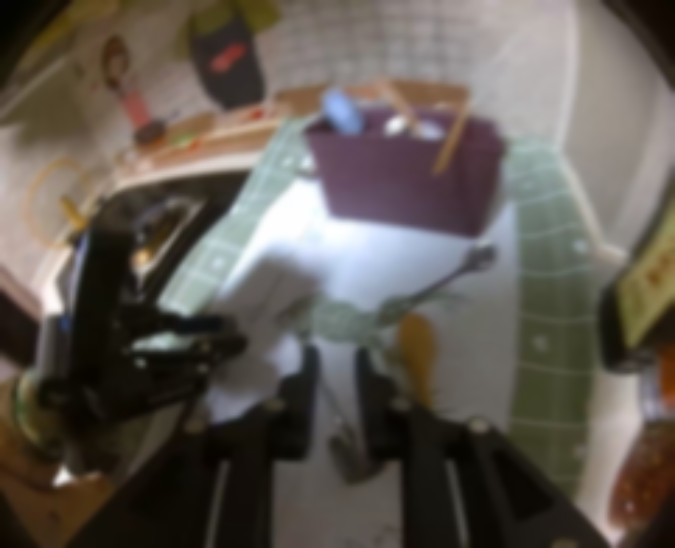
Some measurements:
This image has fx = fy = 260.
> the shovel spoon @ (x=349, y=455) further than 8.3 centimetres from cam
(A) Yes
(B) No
A
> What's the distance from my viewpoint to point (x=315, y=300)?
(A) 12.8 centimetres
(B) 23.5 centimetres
B
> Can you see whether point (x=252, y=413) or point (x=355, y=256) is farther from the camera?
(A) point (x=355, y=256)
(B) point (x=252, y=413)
A
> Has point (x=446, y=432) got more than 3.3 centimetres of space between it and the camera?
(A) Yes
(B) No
A
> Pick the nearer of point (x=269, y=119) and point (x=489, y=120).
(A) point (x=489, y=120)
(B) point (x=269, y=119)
A
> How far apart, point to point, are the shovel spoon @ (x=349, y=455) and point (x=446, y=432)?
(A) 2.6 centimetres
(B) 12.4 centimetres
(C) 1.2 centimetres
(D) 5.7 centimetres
B
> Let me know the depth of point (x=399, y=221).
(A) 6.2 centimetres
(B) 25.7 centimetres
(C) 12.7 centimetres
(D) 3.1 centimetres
B
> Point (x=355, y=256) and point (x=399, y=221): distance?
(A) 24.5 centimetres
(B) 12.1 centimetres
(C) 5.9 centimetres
C
